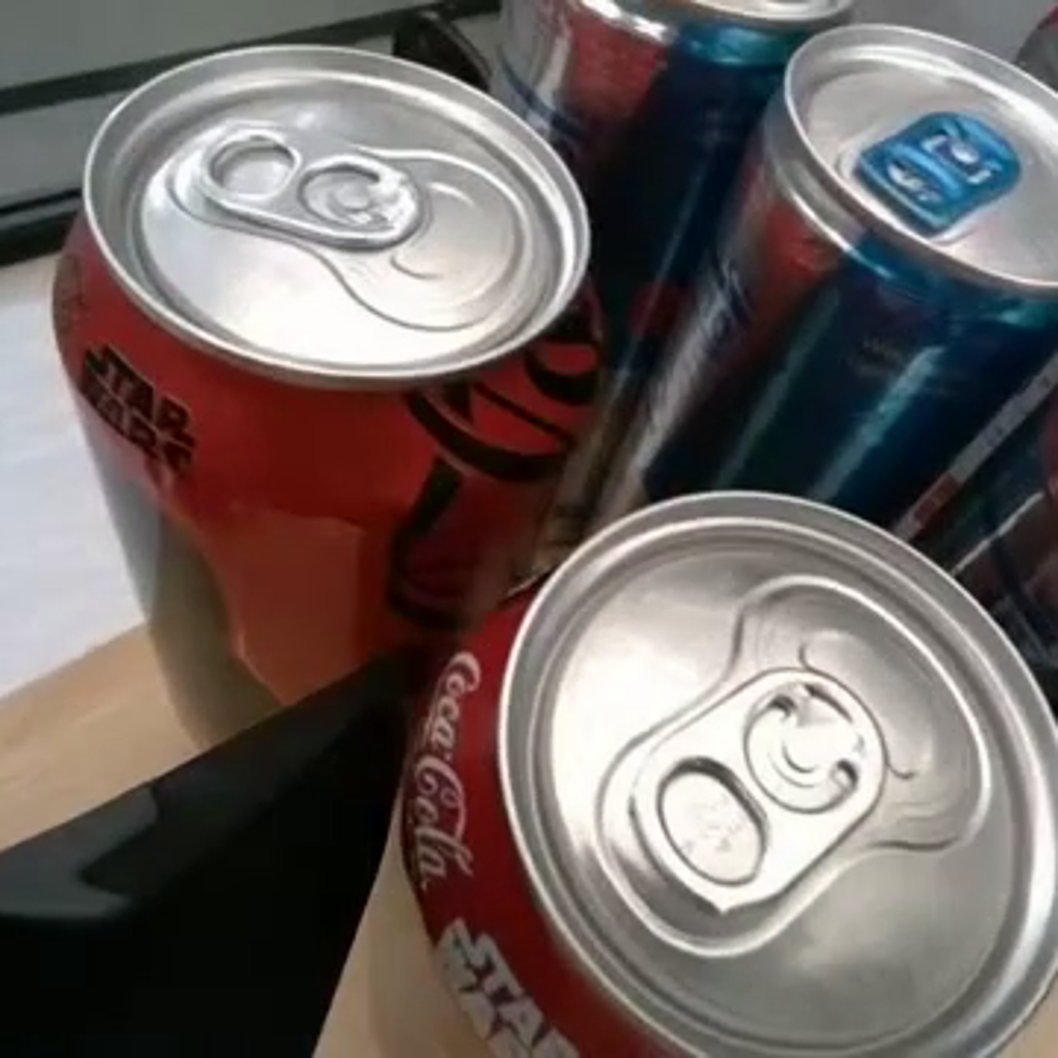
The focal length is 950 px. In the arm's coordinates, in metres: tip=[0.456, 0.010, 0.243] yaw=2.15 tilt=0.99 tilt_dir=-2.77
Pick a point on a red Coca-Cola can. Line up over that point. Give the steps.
Red Coca-Cola can: at (750, 794)
Going straight down, the gripper lands at: (699, 704)
Gap right in the picture: about -0.008 m (measured parallel to the ground, though from here the point appears right of the landing spot)
Gap up in the picture: about -0.021 m
Picture right, in the arm's axes = (cos(yaw), sin(yaw)) = (cos(2.15), sin(2.15)) = (-0.547, 0.837)
Picture up, in the arm's axes = (-sin(yaw), cos(yaw)) = (-0.837, -0.547)
Move = gap right * picture right + gap up * picture up = -0.008 * (-0.547, 0.837) + (-0.021) * (-0.837, -0.547) = (0.022, 0.005) m
Goal = tip + move = (0.456, 0.010) + (0.022, 0.005) = (0.478, 0.015) m
Distance to move = sqrt(0.022^2 + 0.005^2) = 0.023 m
Lined up to begin with (within 0.02 m)? 0.023 >= 0.02, so no
